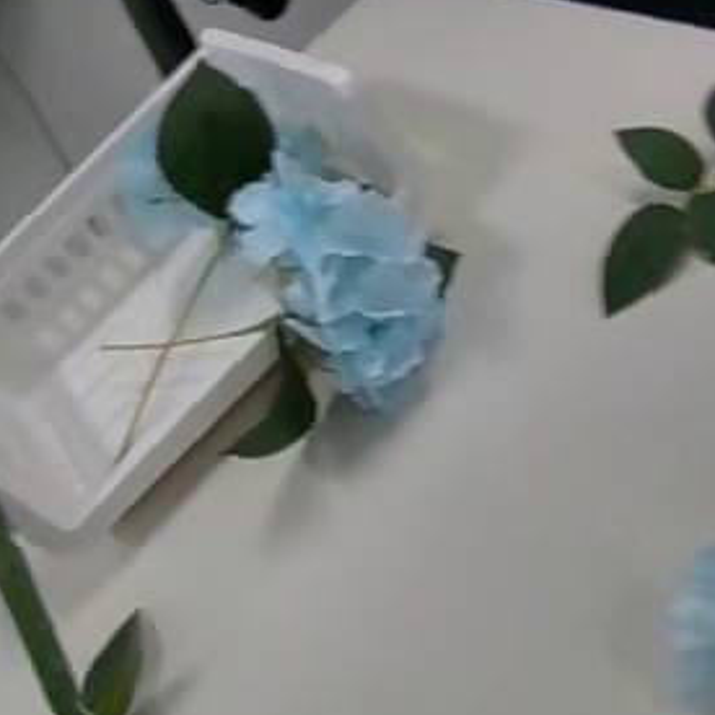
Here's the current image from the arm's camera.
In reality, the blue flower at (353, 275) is 9.4 centimeters wide.
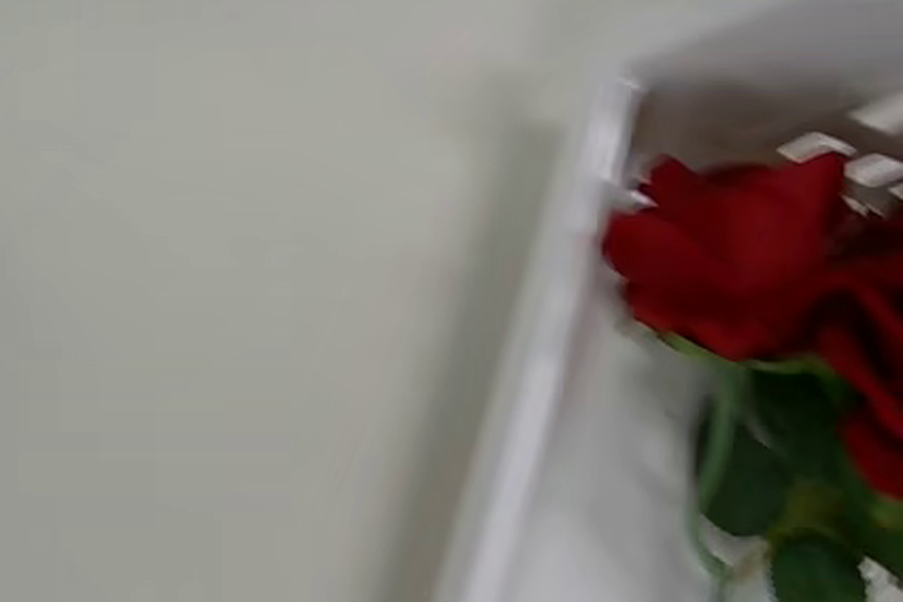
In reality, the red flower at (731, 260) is 6.8 centimeters wide.
